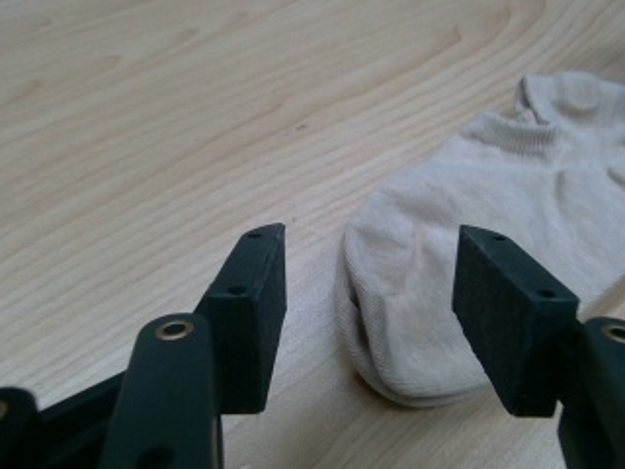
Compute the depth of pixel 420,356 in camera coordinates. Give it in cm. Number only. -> 11.3
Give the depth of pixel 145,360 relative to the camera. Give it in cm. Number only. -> 6.2
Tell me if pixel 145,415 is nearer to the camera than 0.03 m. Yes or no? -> no
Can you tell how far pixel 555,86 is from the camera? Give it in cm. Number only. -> 20.1
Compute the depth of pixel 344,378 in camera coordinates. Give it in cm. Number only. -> 13.6
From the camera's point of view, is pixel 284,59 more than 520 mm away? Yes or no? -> no
